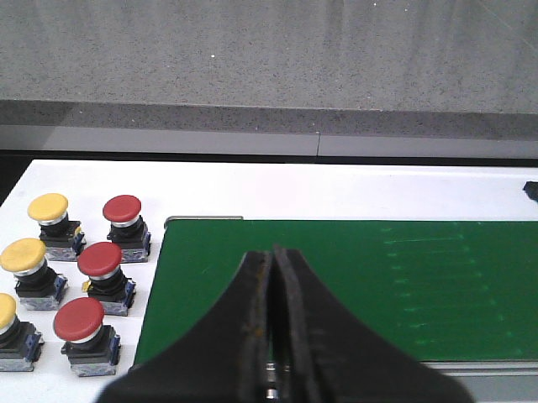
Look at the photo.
is the yellow button near (x=49, y=206) thinner than 1.6 cm across
(yes/no) -> no
distance from the green conveyor belt near (x=447, y=289) to the yellow button near (x=49, y=206)? In centimetres, please. -> 39.3
closest to cam between the yellow button near (x=49, y=206) and the red button near (x=79, y=318)? -> red button
